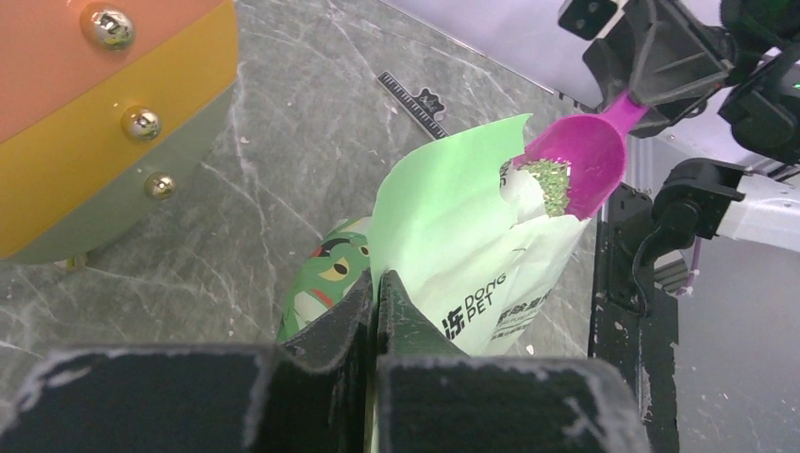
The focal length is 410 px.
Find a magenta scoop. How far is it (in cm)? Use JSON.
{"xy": [581, 141], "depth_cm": 27.2}
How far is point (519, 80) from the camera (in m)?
0.650
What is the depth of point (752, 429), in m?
0.486
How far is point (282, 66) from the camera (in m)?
0.509
